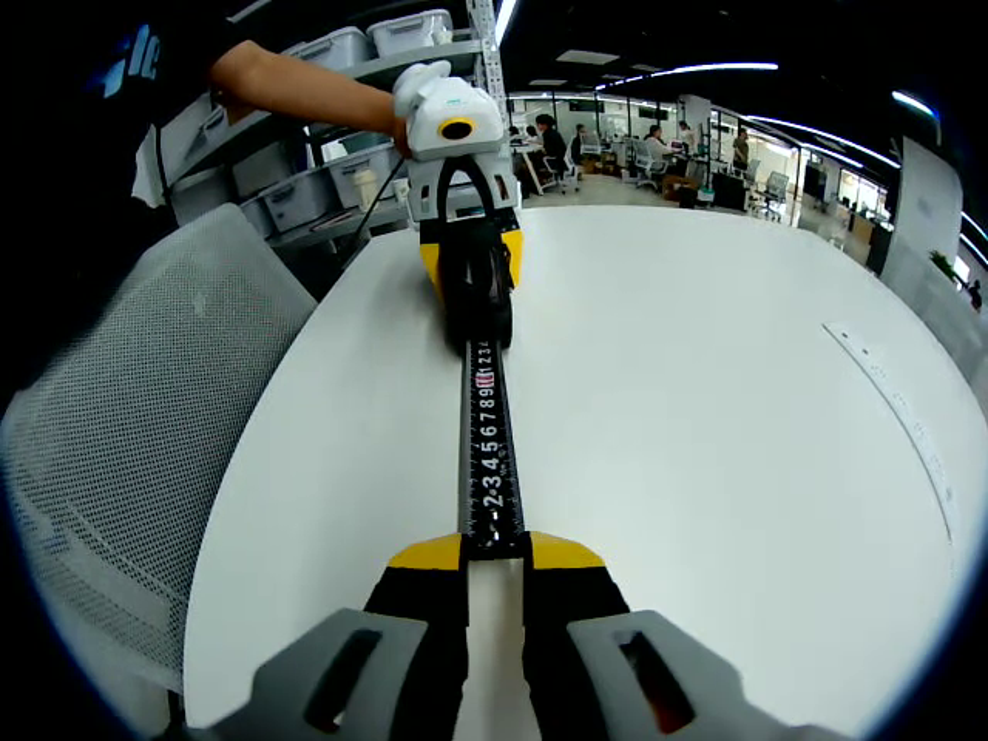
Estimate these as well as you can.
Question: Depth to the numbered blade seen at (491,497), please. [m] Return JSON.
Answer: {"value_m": 0.137}

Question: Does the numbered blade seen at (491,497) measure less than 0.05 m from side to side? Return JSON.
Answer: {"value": true}

